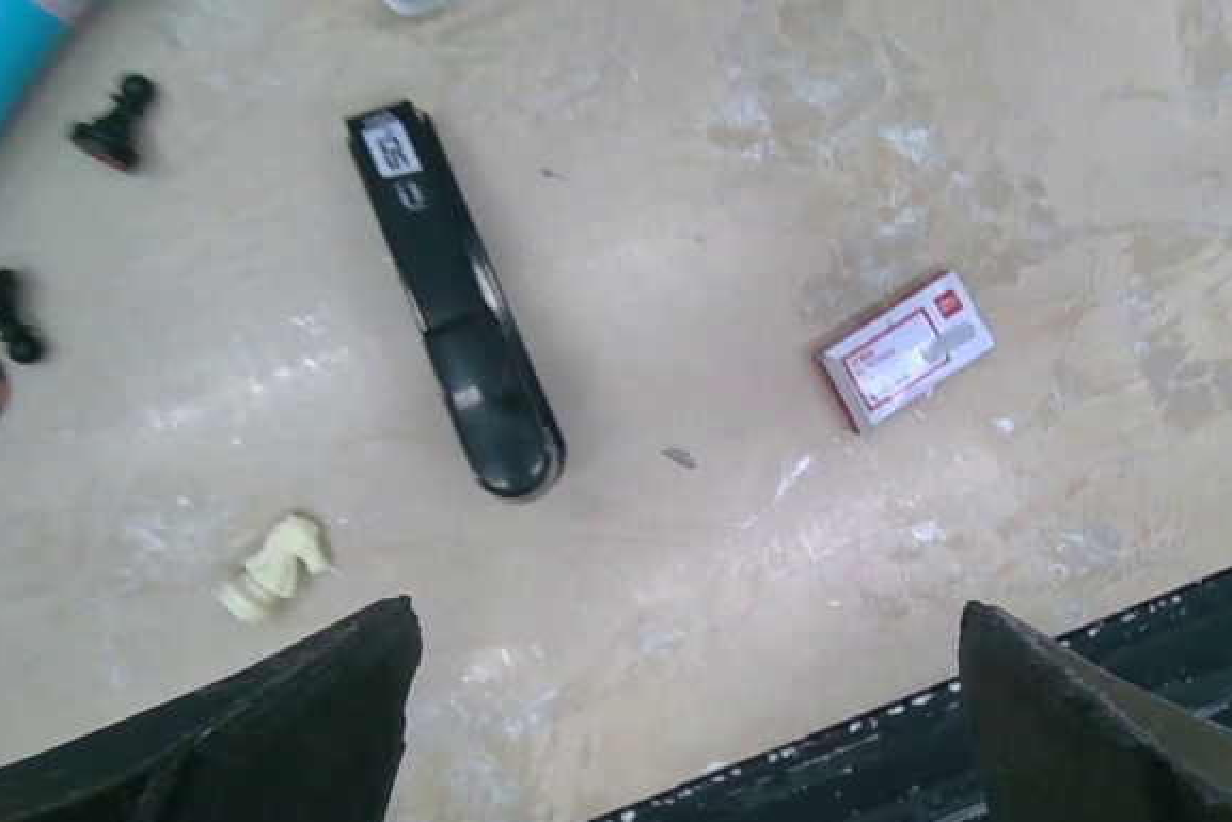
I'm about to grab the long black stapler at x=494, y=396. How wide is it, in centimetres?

Around 3.1 cm

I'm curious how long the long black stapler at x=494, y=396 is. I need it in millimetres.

Around 143 mm

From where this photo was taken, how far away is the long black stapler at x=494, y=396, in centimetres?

Around 30.6 cm

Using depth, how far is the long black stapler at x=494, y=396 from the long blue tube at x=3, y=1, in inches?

Around 7.6 in

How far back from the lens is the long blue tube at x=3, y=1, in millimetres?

Around 284 mm

